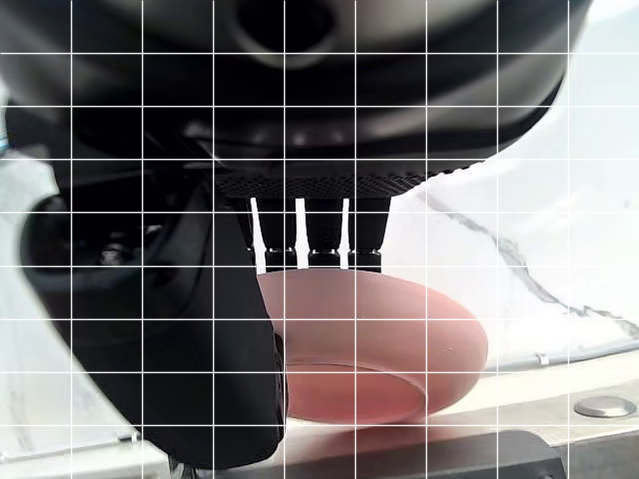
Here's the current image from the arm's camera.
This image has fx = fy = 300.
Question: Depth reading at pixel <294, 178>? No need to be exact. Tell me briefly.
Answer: The range from the camera to pixel <294, 178> is 72 mm.

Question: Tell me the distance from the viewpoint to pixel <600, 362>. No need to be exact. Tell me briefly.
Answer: Seen from the camera, pixel <600, 362> lies at a depth of 269 mm.

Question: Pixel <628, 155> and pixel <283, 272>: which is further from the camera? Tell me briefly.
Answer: Between pixel <628, 155> and pixel <283, 272>, the greater distance from the camera belongs to pixel <628, 155>.

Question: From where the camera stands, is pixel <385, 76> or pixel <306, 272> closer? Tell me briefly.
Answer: Comparing pixel <385, 76> with pixel <306, 272>, the nearer to the camera is pixel <385, 76>.

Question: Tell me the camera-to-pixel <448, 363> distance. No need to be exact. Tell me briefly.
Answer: The camera sees pixel <448, 363> at a depth of 125 mm.

